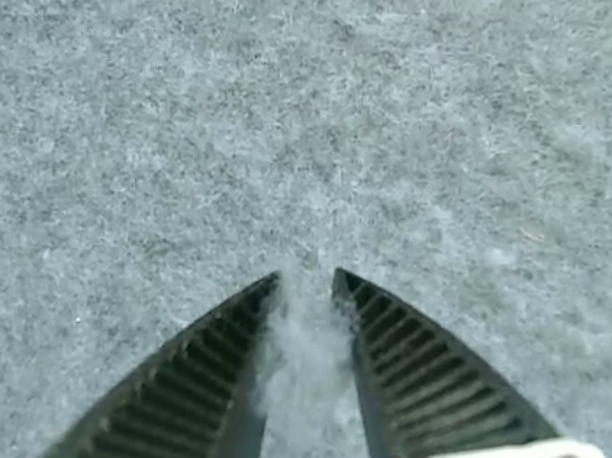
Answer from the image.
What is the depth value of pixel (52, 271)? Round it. Looks like 17 cm.
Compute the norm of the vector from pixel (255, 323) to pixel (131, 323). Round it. The distance is about 6 cm.
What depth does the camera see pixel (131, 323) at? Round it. About 17 cm from the camera.
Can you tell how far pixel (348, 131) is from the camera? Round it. Roughly 17 cm.
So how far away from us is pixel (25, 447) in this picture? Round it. The depth is 16 cm.
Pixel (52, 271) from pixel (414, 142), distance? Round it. I get 10 cm.
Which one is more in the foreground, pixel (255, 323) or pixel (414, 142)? Closer: pixel (255, 323)
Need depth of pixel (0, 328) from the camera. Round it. Maybe 17 cm.
